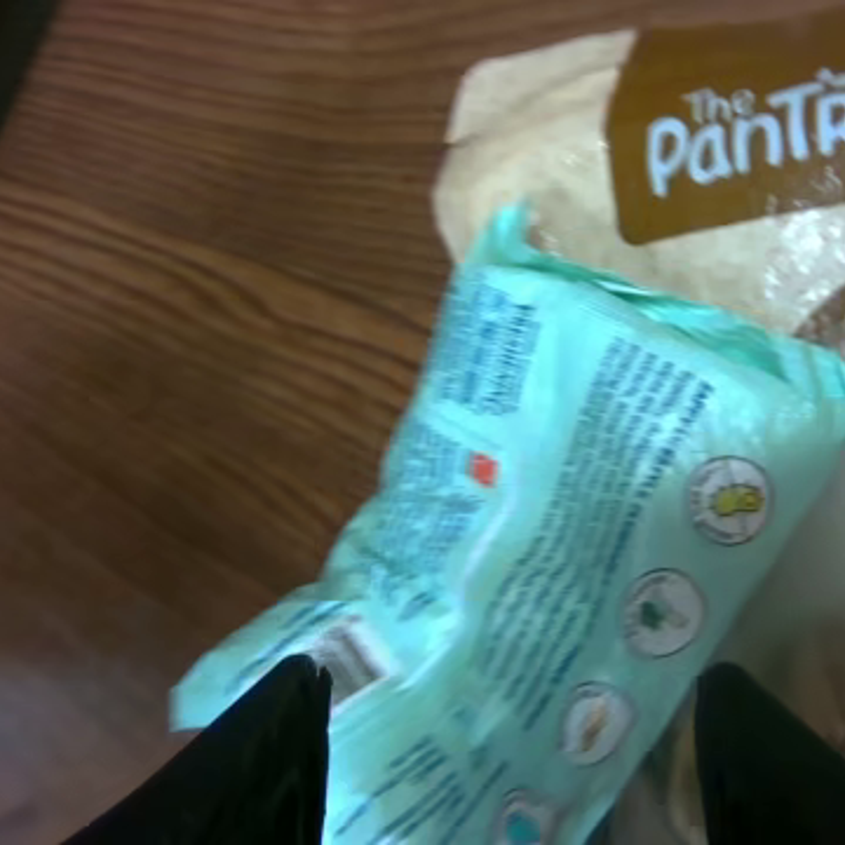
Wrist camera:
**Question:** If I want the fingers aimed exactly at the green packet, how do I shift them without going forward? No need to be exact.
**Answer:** 13 millimeters right, 20 millimeters up

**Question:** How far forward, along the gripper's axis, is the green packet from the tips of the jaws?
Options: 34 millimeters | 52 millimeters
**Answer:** 34 millimeters

